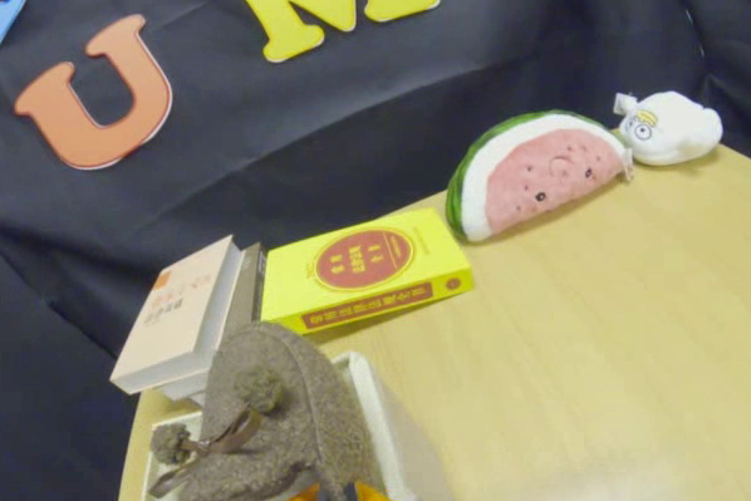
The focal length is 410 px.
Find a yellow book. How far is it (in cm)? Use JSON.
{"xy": [368, 270], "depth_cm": 51.2}
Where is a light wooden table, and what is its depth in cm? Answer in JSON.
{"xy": [669, 377], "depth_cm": 28.6}
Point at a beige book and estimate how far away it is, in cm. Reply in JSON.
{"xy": [180, 320], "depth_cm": 50.8}
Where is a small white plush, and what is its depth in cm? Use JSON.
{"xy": [669, 126], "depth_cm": 42.4}
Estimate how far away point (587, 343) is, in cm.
36.3
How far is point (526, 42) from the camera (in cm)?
58.3
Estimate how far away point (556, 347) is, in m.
0.38
